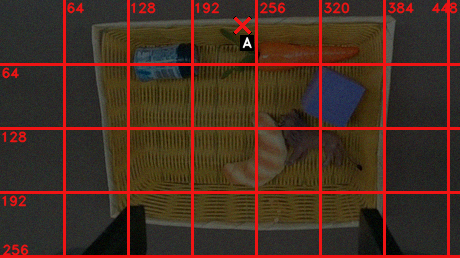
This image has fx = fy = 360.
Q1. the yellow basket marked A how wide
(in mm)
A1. 385mm.

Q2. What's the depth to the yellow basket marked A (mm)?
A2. 467mm.

